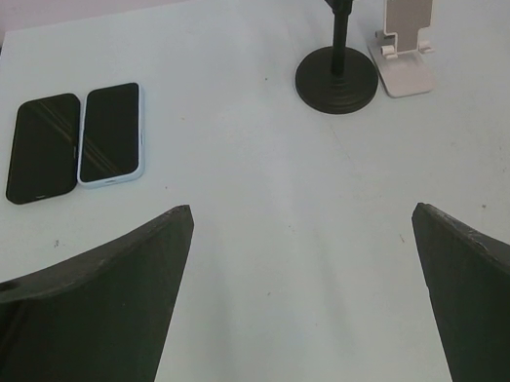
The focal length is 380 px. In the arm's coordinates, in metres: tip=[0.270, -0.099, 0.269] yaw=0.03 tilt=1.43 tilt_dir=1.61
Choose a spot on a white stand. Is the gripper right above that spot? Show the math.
White stand: pixel (396, 50)
Where the gripper would land: (311, 320)
Offset right in the picture ≈ 0.115 m
Offset up in the picture ≈ 0.324 m
Picture right, in the arm's axes = (cos(yaw), sin(yaw)) = (cos(0.03), sin(0.03)) = (1.000, 0.030)
Picture up, in the arm's axes = (-sin(yaw), cos(yaw)) = (-0.030, 1.000)
Move = offset right × picture right + offset up × picture up = 0.115 × (1.000, 0.030) + 0.324 × (-0.030, 1.000) = (0.105, 0.327) m
New position = tip + move = (0.270, -0.099) + (0.105, 0.327) = (0.375, 0.228) m
Distance to move = √(0.105² + 0.327²) = 0.343 m
Lined up (within 0.02 m)? 0.343 ≥ 0.02, so no
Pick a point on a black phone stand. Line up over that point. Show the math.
Black phone stand: pixel (335, 77)
Where the gripper would land: (311, 320)
Offset right in the picture ≈ 0.036 m
Offset up in the picture ≈ 0.296 m
Picture right, in the arm's axes = (cos(yaw), sin(yaw)) = (cos(0.03), sin(0.03)) = (1.000, 0.030)
Picture up, in the arm's axes = (-sin(yaw), cos(yaw)) = (-0.030, 1.000)
Move = offset right × picture right + offset up × picture up = 0.036 × (1.000, 0.030) + 0.296 × (-0.030, 1.000) = (0.027, 0.297) m
New position = tip + move = (0.270, -0.099) + (0.027, 0.297) = (0.297, 0.198) m
Distance to move = √(0.027² + 0.297²) = 0.298 m
Lined up already (within 0.02 m)? 0.298 ≥ 0.02, so no
